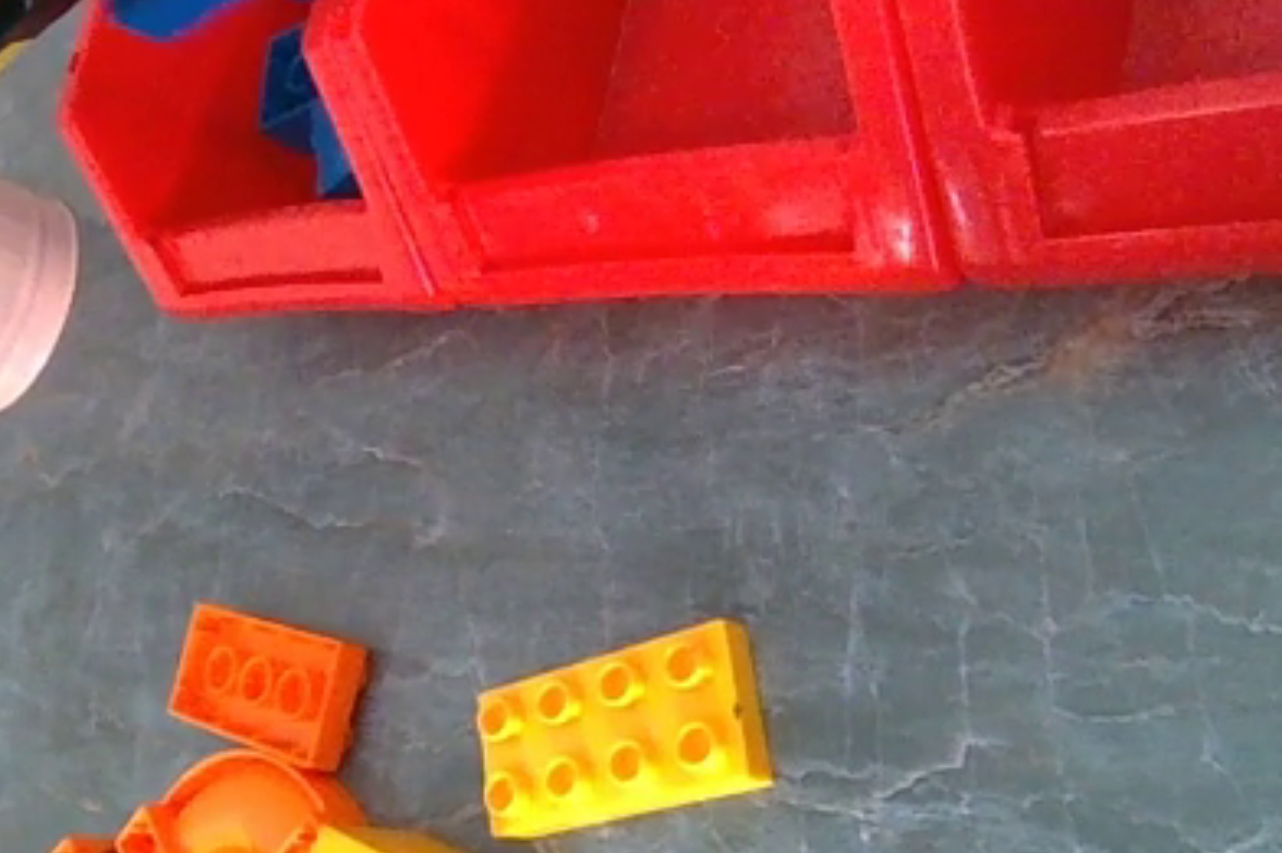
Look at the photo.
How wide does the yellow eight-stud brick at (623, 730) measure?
0.032 metres.

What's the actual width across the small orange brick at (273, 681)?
0.032 metres.

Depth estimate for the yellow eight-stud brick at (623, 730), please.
0.256 metres.

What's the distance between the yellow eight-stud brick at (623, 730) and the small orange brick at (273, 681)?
0.110 metres.

